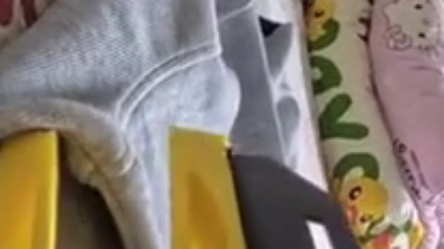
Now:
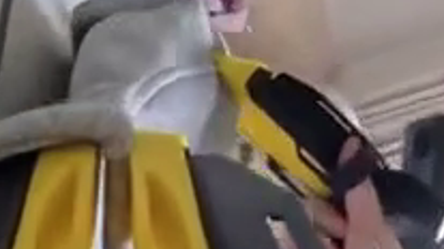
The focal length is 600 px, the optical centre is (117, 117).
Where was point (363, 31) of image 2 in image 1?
out of view
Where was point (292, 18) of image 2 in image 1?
out of view
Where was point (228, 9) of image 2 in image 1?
out of view
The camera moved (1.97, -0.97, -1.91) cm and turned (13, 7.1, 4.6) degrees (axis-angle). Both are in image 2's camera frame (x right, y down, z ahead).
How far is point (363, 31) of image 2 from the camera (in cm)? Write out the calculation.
Same point in image 1: out of view, so can't triangulate
Estimated depth ≈ 269.5 cm
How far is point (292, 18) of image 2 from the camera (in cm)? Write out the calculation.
Same point in image 1: out of view, so can't triangulate
Estimated depth ≈ 260.5 cm
